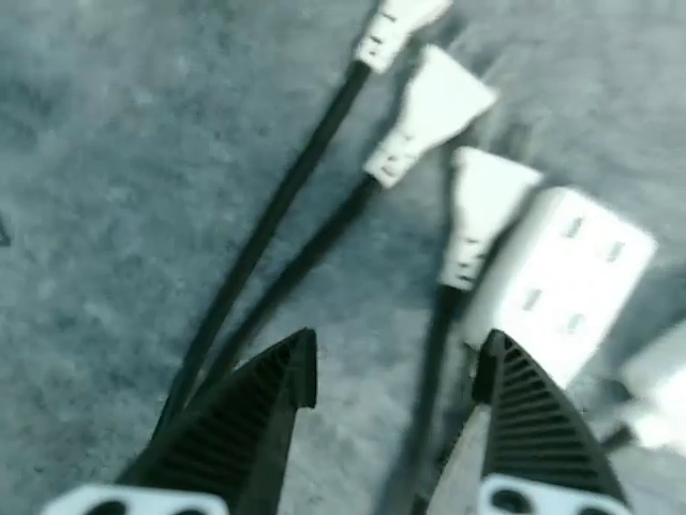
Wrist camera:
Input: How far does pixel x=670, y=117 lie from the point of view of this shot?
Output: 14.9 centimetres
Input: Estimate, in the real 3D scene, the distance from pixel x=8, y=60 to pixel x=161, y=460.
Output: 15.0 centimetres
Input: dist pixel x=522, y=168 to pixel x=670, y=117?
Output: 5.0 centimetres
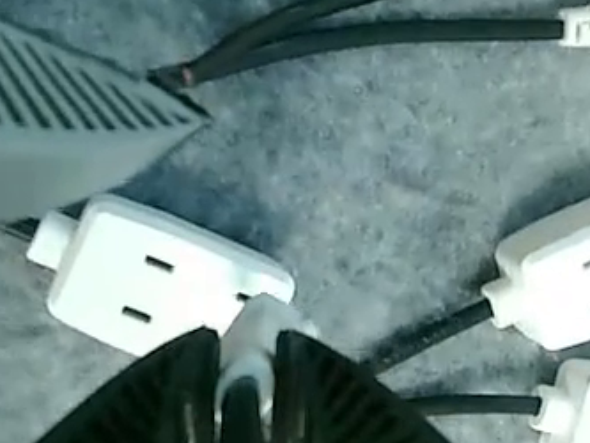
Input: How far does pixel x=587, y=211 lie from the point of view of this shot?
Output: 21.7 centimetres
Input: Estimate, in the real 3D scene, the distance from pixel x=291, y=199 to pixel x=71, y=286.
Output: 5.8 centimetres
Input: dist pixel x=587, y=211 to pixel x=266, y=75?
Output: 9.5 centimetres
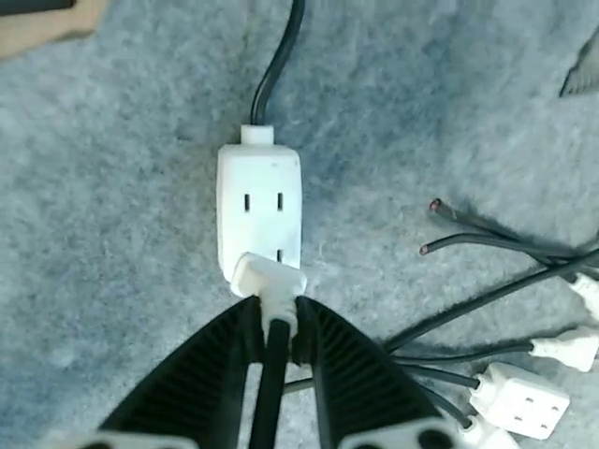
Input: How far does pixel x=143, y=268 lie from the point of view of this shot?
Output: 16.3 centimetres
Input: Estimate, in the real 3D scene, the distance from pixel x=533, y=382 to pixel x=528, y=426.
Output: 2.5 centimetres
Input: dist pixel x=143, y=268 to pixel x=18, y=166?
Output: 5.4 centimetres
